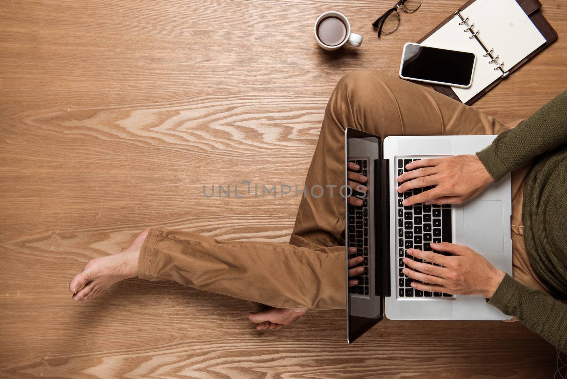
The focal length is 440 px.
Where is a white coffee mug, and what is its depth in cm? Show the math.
Position in the image: (348, 37)
Edge pixels: (317, 19), (360, 44)
Size in pixels = sqrt((360 - 317)^2 + (44 - 19)^2) = 50 px
Real size ≈ 11.0 cm
Depth = focal length * real size / size in pixels = 440 * 11.0 / 50 = 96.8 cm
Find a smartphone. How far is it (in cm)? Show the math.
Position in the image: (437, 65)
Edge pixels: (401, 60), (473, 71)
Size in pixels = sqrt((473 - 401)^2 + (71 - 60)^2) = 73 px
Real size ≈ 16.2 cm
Depth = focal length * real size / size in pixels = 440 * 16.2 / 73 = 97.6 cm
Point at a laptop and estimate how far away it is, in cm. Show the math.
Position in the image: (416, 231)
Edge pixels: (408, 318), (425, 136)
Size in pixels = sqrt((425 - 408)^2 + (318 - 136)^2) = 183 px
Real size ≈ 34.5 cm
Depth = focal length * real size / size in pixels = 440 * 34.5 / 183 = 83.0 cm
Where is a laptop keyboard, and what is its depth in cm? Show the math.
Position in the image: (419, 232)
Edge pixels: (418, 159), (419, 297)
Size in pixels = sqrt((419 - 418)^2 + (297 - 159)^2) = 138 px
Real size ≈ 26.2 cm
Depth = focal length * real size / size in pixels = 440 * 26.2 / 138 = 83.5 cm
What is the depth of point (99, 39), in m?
1.039
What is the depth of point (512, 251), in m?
0.843
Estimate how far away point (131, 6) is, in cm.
103.6
